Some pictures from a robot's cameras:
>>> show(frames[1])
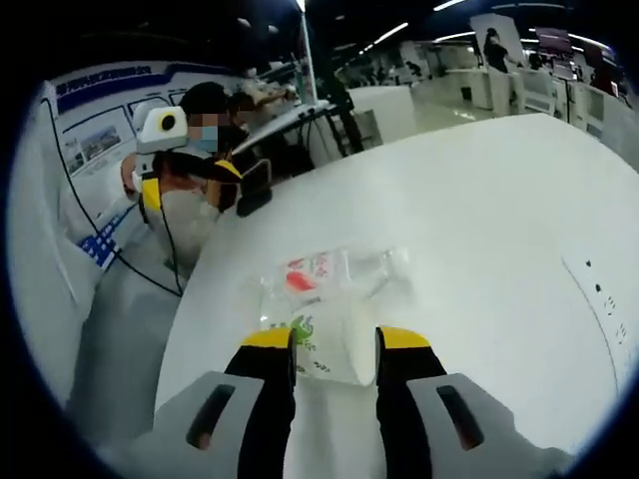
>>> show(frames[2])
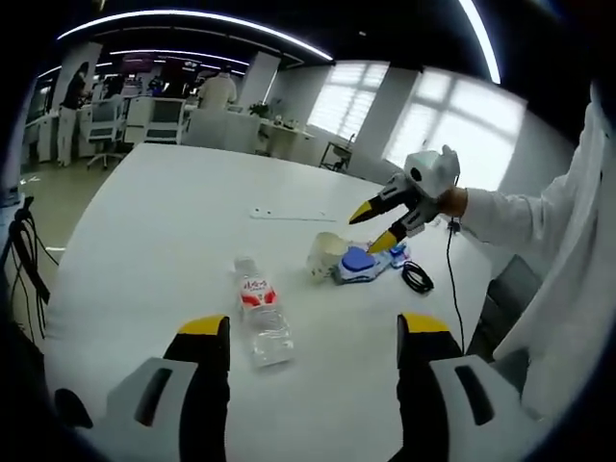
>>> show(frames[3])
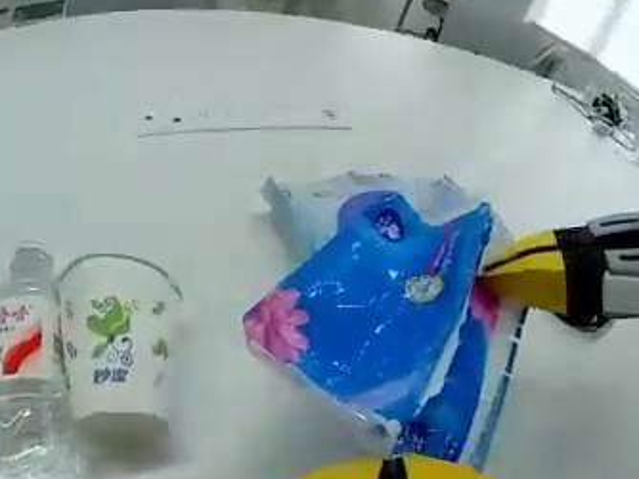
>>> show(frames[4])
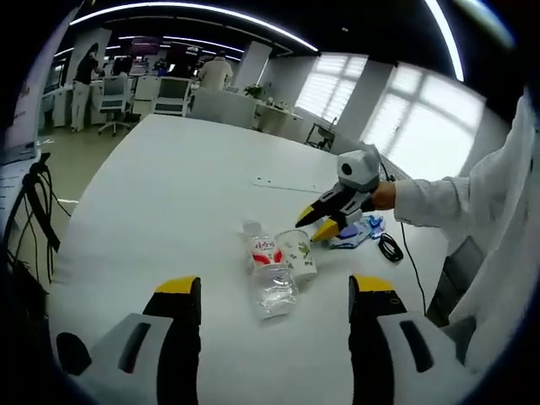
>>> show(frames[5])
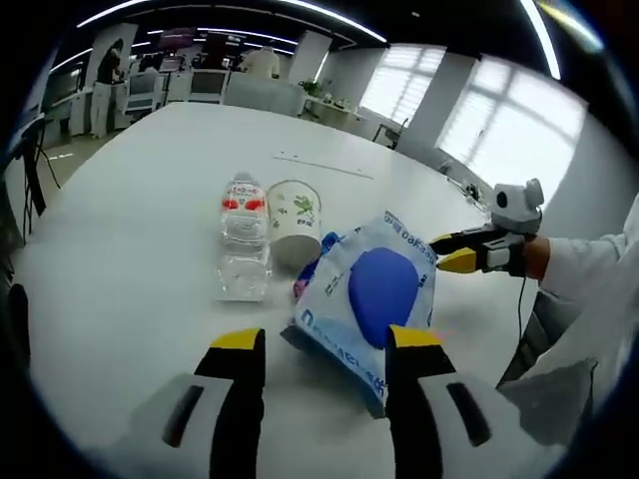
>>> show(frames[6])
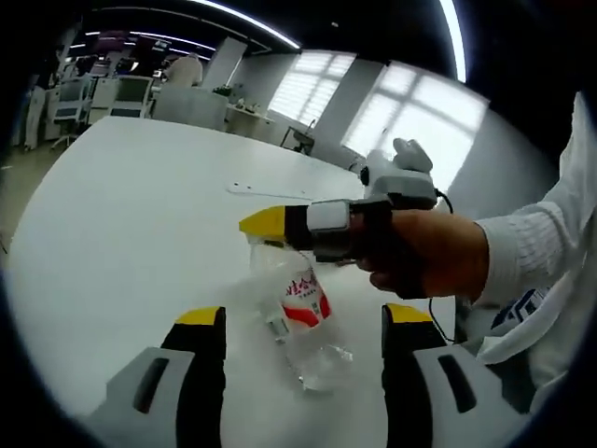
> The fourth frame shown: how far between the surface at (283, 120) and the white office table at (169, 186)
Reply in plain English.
Roughly 3.384 meters.
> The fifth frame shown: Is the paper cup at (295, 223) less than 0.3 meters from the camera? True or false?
True.
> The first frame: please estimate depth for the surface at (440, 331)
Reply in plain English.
Depth: 0.149 meters.
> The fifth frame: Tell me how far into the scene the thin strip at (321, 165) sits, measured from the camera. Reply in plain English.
I'd say 0.500 meters.
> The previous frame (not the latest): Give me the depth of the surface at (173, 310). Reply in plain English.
Looks like 0.141 meters.
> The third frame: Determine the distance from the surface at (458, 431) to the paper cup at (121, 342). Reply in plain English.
Roughly 0.155 meters.
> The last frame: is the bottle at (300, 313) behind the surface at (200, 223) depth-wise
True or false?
False.
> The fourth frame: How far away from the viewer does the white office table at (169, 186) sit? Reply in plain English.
I'd estimate 0.361 meters.
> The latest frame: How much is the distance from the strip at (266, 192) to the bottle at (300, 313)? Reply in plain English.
Estimated: 0.382 meters.
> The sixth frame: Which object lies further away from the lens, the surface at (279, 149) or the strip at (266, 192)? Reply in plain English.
The surface at (279, 149) is the farther one.
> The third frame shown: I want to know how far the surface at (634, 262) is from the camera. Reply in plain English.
The camera is 0.149 meters from the surface at (634, 262).
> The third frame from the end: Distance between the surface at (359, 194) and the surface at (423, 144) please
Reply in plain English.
Close to 2.509 meters.
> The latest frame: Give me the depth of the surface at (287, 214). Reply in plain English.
0.155 meters from the camera.
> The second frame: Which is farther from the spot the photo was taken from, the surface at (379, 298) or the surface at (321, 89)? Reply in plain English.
The surface at (321, 89), by depth.
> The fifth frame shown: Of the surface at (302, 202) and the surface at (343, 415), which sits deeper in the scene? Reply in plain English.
The surface at (302, 202), by depth.
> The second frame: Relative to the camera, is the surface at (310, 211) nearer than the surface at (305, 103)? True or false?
True.
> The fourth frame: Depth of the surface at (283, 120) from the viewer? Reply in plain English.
3.327 meters, roughly.
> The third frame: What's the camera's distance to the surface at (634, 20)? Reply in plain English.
About 1.573 meters from the camera.
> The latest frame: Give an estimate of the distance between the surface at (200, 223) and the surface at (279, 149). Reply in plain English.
Close to 0.874 meters.
